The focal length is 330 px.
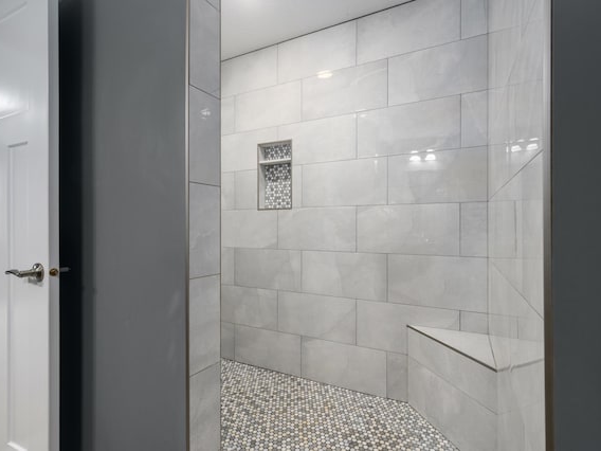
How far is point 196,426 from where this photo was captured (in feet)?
3.84

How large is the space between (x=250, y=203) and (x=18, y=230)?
1686 mm

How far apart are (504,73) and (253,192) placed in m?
2.00

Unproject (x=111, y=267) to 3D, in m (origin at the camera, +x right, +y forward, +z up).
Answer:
(-0.78, 1.37, -0.17)

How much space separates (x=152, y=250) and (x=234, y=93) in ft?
7.13

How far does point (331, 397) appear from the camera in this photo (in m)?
2.30

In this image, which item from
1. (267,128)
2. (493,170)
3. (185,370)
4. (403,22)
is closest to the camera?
(185,370)

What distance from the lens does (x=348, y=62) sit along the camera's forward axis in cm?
243

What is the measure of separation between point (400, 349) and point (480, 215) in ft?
3.43

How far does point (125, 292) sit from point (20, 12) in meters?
1.24

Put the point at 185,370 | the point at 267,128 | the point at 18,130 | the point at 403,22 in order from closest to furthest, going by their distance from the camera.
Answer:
the point at 185,370 < the point at 18,130 < the point at 403,22 < the point at 267,128

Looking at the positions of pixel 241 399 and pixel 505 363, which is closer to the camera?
pixel 505 363

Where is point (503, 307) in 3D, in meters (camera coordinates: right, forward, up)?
(0.92, 1.46, -0.37)

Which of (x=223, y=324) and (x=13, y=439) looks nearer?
(x=13, y=439)

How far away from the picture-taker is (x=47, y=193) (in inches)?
50.6

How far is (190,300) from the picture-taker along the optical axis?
3.83 feet

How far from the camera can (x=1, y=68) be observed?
1471 millimetres

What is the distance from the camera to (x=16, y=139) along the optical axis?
1.40 metres

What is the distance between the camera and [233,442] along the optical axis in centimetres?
182

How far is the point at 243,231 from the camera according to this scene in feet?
9.65

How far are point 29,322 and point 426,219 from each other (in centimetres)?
215

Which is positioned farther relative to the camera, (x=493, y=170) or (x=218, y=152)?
(x=493, y=170)

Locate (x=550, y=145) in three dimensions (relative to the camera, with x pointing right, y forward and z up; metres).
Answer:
(0.53, 0.67, 0.17)
